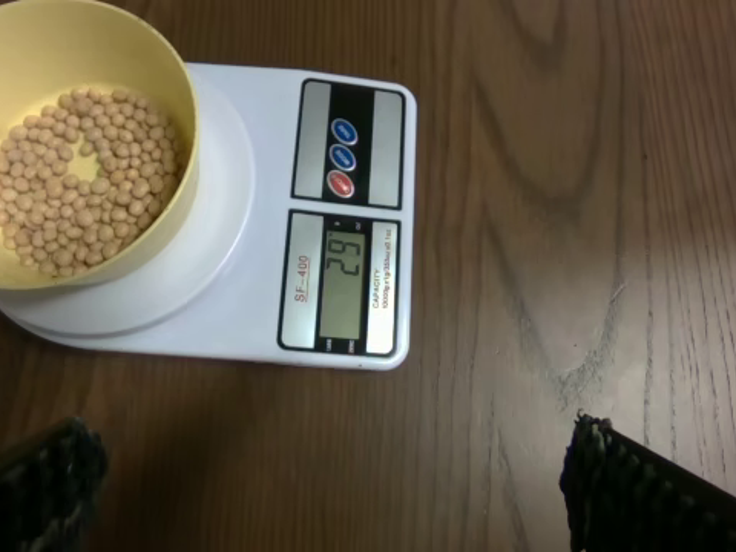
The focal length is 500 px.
Q: am i right that point (396, 434) is further from camera than point (252, 55)
(Y/N)
A: N.
Q: Say the depth of point (143, 272). Answer in a sentence.
A: Its depth is about 20.9 centimeters.
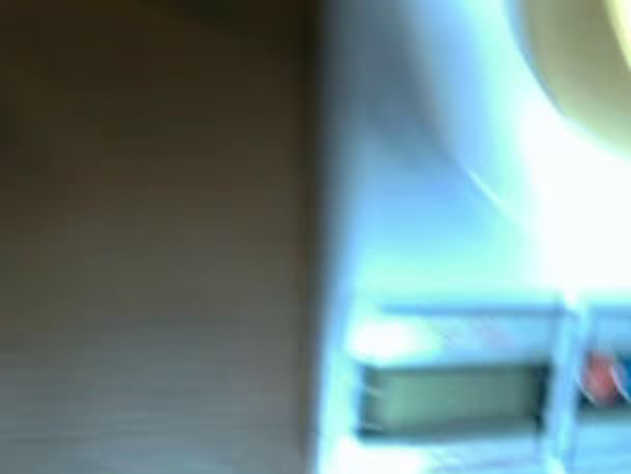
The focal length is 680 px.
Q: Say the depth of point (393, 113). Answer in a sentence.
A: Its depth is about 17.6 centimeters.
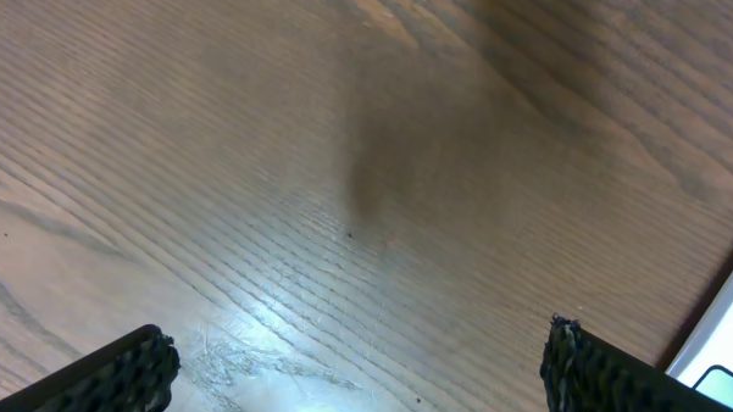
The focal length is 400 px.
Q: Say the depth of point (549, 71). Answer in a sentence.
A: Its depth is about 21.9 centimeters.
